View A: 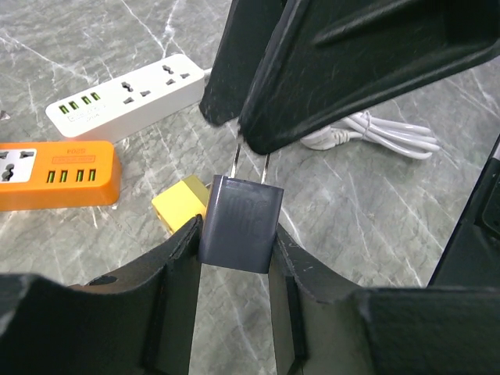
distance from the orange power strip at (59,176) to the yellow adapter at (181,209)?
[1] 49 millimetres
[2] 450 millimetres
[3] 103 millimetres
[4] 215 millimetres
3
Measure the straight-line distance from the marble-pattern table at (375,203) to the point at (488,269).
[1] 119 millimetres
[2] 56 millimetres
1
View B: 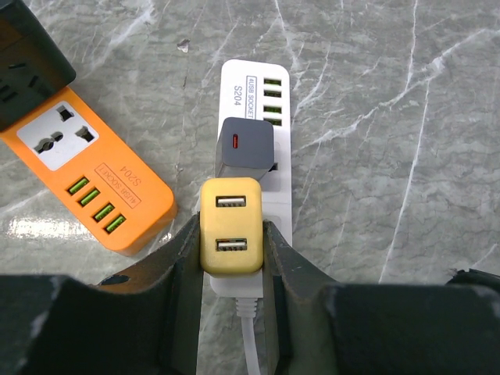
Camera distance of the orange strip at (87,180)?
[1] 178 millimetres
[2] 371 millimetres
1
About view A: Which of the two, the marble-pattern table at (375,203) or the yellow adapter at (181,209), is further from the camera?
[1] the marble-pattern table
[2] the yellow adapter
1
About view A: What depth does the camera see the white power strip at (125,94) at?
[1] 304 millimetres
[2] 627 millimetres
1
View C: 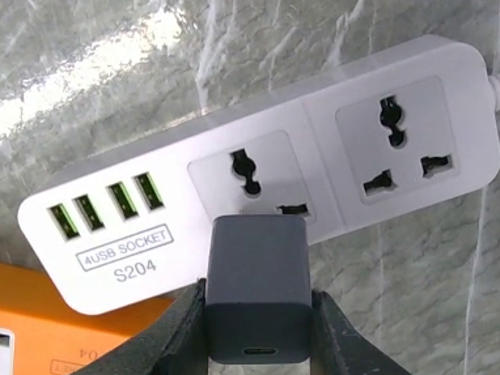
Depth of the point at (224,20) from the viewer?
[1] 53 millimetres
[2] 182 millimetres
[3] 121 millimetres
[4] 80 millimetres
2
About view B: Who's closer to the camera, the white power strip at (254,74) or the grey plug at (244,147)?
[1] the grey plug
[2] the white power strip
1
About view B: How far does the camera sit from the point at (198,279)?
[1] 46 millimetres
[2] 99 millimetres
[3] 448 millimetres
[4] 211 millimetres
2
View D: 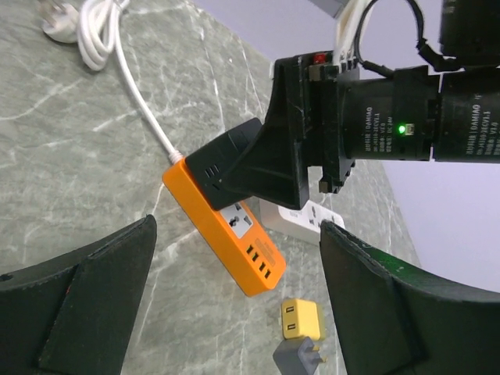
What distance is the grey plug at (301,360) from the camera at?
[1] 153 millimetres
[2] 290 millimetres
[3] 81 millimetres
2
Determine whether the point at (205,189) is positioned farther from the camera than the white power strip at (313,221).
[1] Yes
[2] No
2
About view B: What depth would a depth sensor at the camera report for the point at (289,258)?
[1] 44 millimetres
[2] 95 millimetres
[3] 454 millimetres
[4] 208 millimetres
2
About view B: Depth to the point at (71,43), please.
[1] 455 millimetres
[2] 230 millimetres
2
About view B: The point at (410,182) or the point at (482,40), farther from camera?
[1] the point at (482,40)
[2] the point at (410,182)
1
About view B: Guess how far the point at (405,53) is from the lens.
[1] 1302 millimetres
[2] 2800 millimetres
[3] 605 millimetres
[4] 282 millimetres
4
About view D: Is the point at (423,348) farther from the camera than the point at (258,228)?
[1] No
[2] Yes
1
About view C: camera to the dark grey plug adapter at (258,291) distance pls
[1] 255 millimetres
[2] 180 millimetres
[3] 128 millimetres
3
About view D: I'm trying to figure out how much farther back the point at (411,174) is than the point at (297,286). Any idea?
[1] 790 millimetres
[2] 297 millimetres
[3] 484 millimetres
3
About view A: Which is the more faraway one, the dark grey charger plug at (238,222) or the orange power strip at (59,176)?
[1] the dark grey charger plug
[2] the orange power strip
2
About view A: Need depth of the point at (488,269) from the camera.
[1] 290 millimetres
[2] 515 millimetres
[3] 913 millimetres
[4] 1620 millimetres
1
